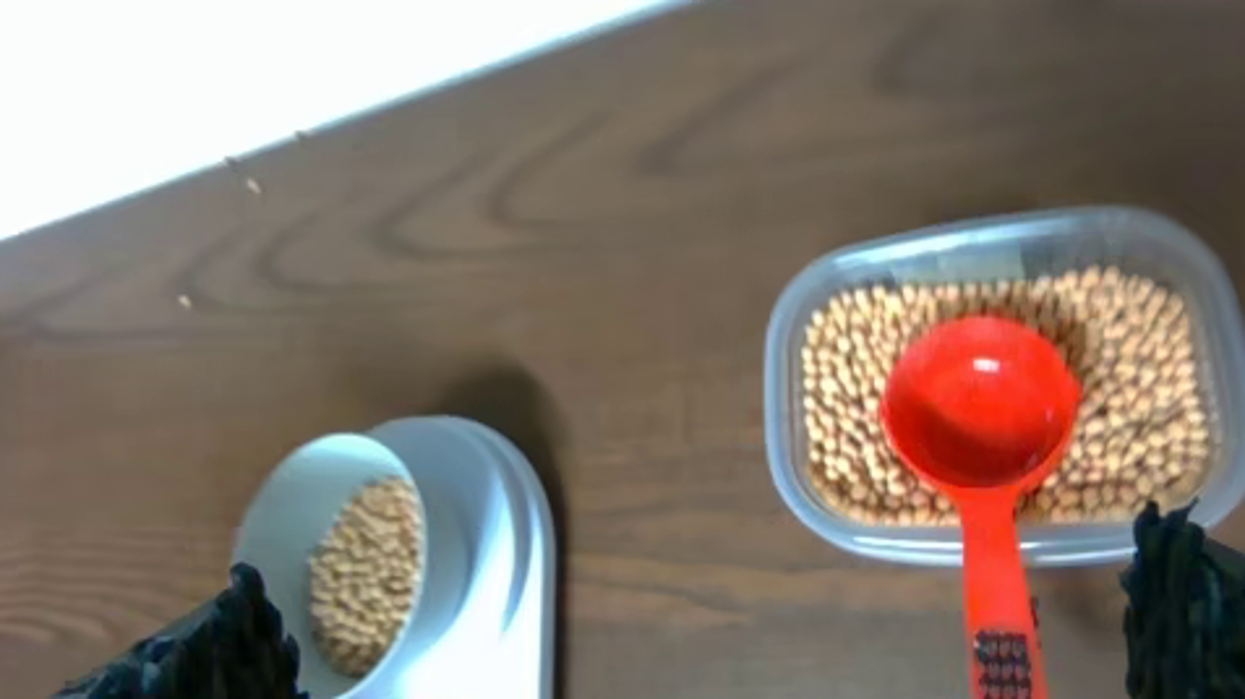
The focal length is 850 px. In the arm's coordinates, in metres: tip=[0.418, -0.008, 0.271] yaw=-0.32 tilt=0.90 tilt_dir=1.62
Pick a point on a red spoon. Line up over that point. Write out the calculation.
Red spoon: at (985, 389)
Where the gripper would land: (977, 661)
Gap right in the image ≈ 0.020 m
Gap up in the image ≈ 0.091 m
Image right, in the arm's axes = (cos(yaw), sin(yaw)) = (cos(-0.32), sin(-0.32)) = (0.949, -0.315)
Image up, in the arm's axes = (-sin(yaw), cos(yaw)) = (0.315, 0.949)
Move = gap right × image right + gap up × image up = 0.020 × (0.949, -0.315) + 0.091 × (0.315, 0.949) = (0.048, 0.080) m
Goal = tip + move = (0.418, -0.008) + (0.048, 0.080) = (0.466, 0.072) m
Distance to move = √(0.048² + 0.080²) = 0.093 m
Lined up before the move (within 0.02 m)? 0.093 ≥ 0.02, so no
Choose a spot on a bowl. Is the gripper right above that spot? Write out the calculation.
Bowl: at (324, 473)
Where the gripper would land: (977, 661)
Gap right in the image ≈ -0.291 m
Gap up in the image ≈ 0.086 m
Image right, in the arm's axes = (cos(yaw), sin(yaw)) = (cos(-0.32), sin(-0.32)) = (0.949, -0.315)
Image up, in the arm's axes = (-sin(yaw), cos(yaw)) = (0.315, 0.949)
Move = gap right × image right + gap up × image up = -0.291 × (0.949, -0.315) + 0.086 × (0.315, 0.949) = (-0.249, 0.173) m
Goal = tip + move = (0.418, -0.008) + (-0.249, 0.173) = (0.169, 0.165) m
Distance to move = √((-0.249)² + 0.173²) = 0.303 m
Lined up (within 0.02 m)? 0.303 ≥ 0.02, so no
